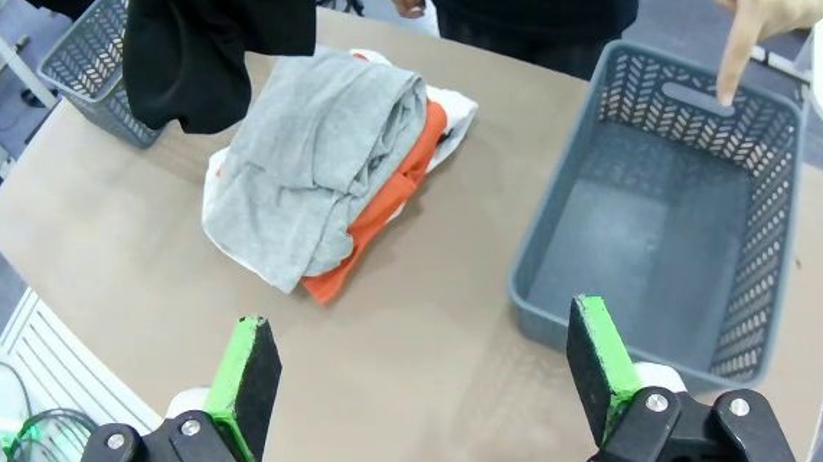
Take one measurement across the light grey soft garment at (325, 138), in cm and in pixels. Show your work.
Actual size: about 24.2 cm
Edge pixels: (251, 267), (369, 63)
Apparent size = sqrt((369 - 251)^2 + (267 - 63)^2) = 236 px
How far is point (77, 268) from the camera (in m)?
0.580
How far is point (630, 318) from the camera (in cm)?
49.1
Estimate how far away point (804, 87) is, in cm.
167.2
